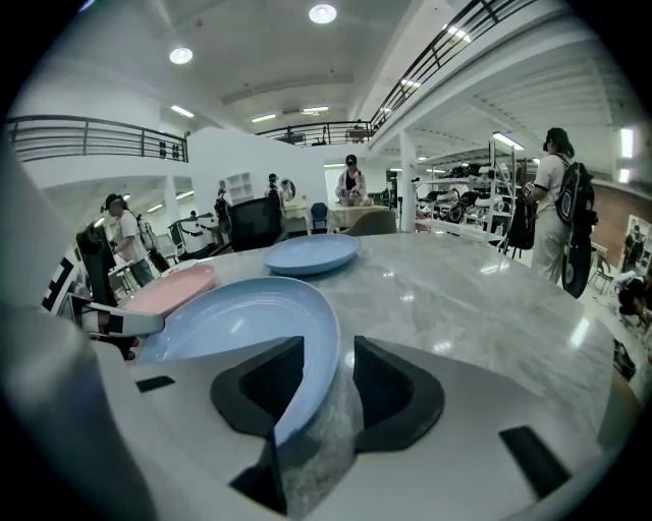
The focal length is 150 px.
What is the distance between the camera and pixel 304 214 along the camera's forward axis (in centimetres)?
365.9

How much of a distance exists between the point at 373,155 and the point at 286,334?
19.297ft

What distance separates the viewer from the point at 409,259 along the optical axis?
0.330m

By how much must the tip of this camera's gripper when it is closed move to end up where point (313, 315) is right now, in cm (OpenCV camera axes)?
(-0.7, -0.1, 4.0)

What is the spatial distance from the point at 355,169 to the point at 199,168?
13.579 feet

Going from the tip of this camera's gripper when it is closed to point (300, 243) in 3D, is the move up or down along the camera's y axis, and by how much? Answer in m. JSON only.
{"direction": "up", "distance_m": 0.113}

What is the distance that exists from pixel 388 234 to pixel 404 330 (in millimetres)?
432

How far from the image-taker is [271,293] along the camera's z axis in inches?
7.19

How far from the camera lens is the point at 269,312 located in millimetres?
163

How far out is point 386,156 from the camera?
455.0 centimetres

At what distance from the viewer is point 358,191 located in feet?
7.051

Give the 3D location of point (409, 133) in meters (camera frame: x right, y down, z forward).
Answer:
(1.724, -2.737, 2.459)

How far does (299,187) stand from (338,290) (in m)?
3.982

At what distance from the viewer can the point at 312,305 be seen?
6.03 inches

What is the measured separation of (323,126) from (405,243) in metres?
6.167

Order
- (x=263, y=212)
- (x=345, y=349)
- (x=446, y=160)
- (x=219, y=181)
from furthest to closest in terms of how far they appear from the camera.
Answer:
1. (x=219, y=181)
2. (x=446, y=160)
3. (x=263, y=212)
4. (x=345, y=349)

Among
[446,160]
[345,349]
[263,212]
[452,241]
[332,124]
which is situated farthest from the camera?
[332,124]

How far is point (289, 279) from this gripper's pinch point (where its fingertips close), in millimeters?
89

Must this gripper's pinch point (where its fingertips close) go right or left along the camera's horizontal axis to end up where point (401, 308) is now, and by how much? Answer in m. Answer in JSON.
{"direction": "right", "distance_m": 0.109}

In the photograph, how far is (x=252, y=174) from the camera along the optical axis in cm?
330.7

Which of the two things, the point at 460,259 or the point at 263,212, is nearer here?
the point at 460,259

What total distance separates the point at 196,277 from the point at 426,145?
5.501m

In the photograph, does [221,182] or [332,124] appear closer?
[221,182]

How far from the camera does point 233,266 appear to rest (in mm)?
417

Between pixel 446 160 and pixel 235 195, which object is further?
pixel 235 195

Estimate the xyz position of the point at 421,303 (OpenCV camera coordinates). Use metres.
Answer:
(0.133, 0.058, 0.196)

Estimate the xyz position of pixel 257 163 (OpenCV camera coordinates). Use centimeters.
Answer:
(-173.7, -248.1, 324.2)
